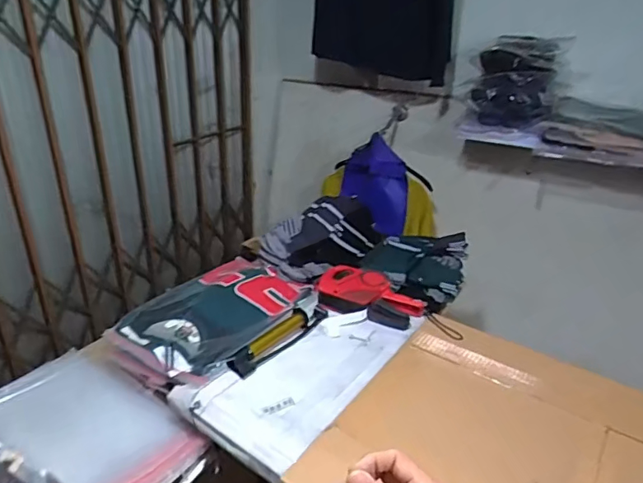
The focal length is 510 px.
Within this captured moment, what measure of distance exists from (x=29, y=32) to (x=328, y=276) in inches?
46.32

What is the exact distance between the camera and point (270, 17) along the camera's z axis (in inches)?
79.65

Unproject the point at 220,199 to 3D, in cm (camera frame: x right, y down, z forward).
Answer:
(-46.2, -19.0, 233.1)

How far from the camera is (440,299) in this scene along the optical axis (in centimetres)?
128.7

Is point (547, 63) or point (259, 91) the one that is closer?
point (547, 63)

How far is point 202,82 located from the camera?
2063 millimetres

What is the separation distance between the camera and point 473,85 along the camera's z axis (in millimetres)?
1640

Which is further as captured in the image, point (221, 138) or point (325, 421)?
point (221, 138)

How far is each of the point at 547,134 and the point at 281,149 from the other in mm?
1115

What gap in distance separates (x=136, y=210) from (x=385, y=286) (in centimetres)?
124.7

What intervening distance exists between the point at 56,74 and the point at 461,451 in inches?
62.28

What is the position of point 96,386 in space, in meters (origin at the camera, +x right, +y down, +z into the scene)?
(-0.430, 0.278, 0.977)

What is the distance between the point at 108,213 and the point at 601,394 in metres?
1.663

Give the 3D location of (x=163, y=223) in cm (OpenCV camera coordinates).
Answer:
(-64.6, -7.2, 209.0)

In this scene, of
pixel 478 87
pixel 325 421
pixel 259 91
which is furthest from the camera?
pixel 259 91

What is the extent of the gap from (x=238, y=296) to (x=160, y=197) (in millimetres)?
1102

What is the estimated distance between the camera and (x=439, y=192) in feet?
7.336

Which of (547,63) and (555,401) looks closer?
(555,401)

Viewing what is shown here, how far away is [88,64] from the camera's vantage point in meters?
1.640

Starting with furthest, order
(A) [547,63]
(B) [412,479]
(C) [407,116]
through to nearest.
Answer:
(C) [407,116], (A) [547,63], (B) [412,479]

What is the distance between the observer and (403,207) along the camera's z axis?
174.3cm

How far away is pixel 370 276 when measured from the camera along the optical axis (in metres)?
1.097

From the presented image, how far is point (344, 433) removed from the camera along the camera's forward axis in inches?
30.94
